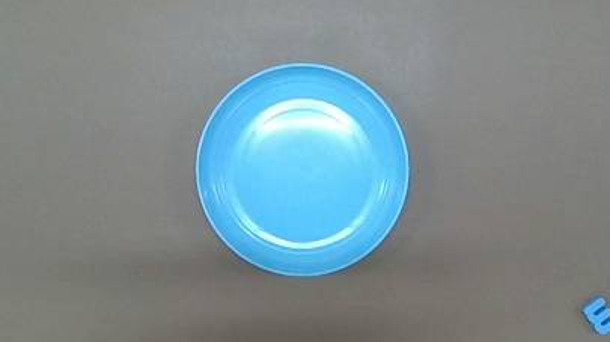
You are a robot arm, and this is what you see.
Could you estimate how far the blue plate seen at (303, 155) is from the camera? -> About 22.0 inches from the camera.
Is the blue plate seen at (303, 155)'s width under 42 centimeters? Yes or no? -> yes
